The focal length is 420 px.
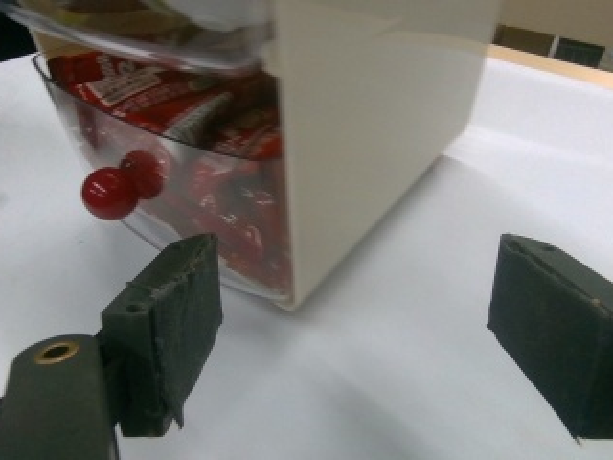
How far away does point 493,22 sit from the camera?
0.195 m

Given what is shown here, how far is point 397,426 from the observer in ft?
0.444

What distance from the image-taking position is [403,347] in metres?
0.155

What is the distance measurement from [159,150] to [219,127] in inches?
1.25

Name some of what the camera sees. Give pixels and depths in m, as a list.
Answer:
- red ball handle (108, 192): 0.135 m

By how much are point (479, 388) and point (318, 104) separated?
0.111m

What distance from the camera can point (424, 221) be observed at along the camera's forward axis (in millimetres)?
204

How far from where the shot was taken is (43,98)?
1.031 ft

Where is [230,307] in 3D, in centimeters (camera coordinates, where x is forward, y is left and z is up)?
(17.1, 3.1, -3.2)

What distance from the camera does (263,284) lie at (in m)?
0.145

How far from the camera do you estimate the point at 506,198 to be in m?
0.216

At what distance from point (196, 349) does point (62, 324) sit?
115 mm

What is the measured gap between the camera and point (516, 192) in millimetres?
219

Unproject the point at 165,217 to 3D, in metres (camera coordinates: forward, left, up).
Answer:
(0.150, 0.050, 0.004)

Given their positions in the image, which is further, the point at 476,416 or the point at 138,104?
the point at 138,104

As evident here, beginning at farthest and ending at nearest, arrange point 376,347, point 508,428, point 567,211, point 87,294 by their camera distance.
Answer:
point 567,211 → point 87,294 → point 376,347 → point 508,428

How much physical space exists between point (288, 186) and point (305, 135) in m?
0.014

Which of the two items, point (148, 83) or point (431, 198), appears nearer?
point (148, 83)
